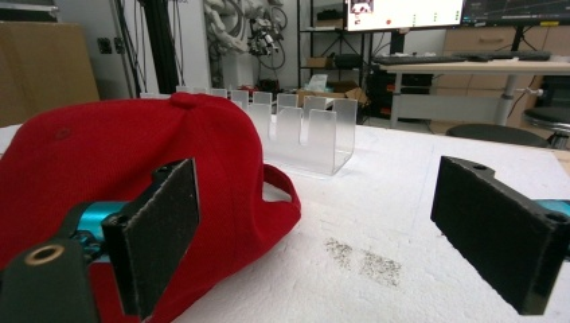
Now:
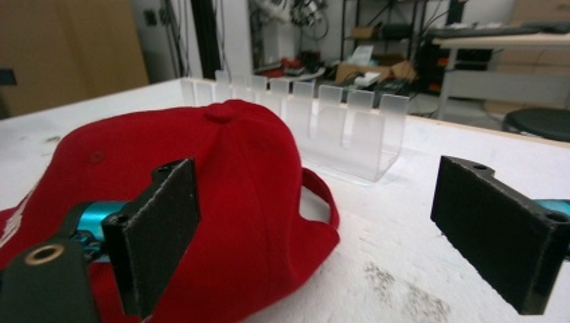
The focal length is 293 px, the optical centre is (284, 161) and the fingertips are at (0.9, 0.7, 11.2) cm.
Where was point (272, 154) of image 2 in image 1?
[234, 134]
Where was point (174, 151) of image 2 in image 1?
[140, 132]
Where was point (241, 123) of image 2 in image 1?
[205, 109]
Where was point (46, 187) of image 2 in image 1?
[9, 165]
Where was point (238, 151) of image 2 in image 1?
[203, 132]
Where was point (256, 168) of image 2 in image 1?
[220, 146]
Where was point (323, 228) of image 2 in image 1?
[285, 205]
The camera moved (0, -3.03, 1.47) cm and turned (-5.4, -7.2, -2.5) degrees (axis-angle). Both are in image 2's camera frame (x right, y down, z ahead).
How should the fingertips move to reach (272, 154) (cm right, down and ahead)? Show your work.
Same point in image 1: (234, 134)
Lens distortion: small
Without the rotation = (234, 134) rotated by (5.4, 7.2, 2.5) degrees = (273, 105)
Shift in y = 105 − 154 = -49 px
Pixels from centre = 105 − 161 = -56 px
Depth = (focal length × move down − pixels from centre × move ahead) ÷ shift = (293 × (-3.03) − (-56) × 1.47) ÷ (-49) = (-887.79 − (-82.32)) ÷ (-49) = -805.47 ÷ (-49) = 16.4 cm
Right of the camera = (x − centre x) × depth ÷ focal length = (272 − 284) × 16.4 ÷ 293 = -0.7 cm
Down from the camera = (y − centre y) × depth ÷ focal length = (154 − 161) × 16.4 ÷ 293 = -0.4 cm
From the fingertips = (right, down, depth) − fingertips = (-0.7, -0.4, 16.4) − (0.9, 0.7, 11.2) = (-1.6, -1.1, 5.2) cm
If I closed now, would that point be between the fingertips? no
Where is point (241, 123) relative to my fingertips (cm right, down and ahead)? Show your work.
Same point in image 1: (205, 109)
Lens distortion: small
Without the rotation = (205, 109) rotated by (5.4, 7.2, 2.5) degrees = (245, 79)
Shift in y = 79 − 123 = -44 px
Pixels from centre = 79 − 161 = -82 px
Depth = (focal length × move down − pixels from centre × move ahead) ÷ shift = (293 × (-3.03) − (-82) × 1.47) ÷ (-44) = (-887.79 − (-120.54)) ÷ (-44) = -767.25 ÷ (-44) = 17.4 cm
Right of the camera = (x − centre x) × depth ÷ focal length = (241 − 284) × 17.4 ÷ 293 = -2.6 cm
Down from the camera = (y − centre y) × depth ÷ focal length = (123 − 161) × 17.4 ÷ 293 = -2.3 cm
From the fingertips = (right, down, depth) − fingertips = (-2.6, -2.3, 17.4) − (0.9, 0.7, 11.2) = (-3.5, -3.0, 6.2) cm
If I closed now, would that point be between the fingertips? no
